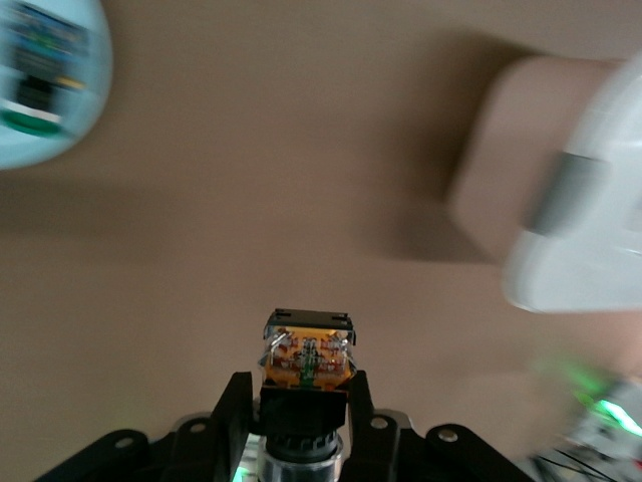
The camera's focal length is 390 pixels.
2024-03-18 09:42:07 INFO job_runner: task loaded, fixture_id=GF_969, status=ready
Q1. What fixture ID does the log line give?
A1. The fixture ID in the log line is GF_969.

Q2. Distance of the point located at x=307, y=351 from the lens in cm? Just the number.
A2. 14.4

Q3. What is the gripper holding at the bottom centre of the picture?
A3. A small orange and black electronic part

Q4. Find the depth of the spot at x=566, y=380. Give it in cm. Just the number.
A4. 83.3

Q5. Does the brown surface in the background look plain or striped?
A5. Plain, with soft shadows

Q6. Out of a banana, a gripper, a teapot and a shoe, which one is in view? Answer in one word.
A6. Gripper

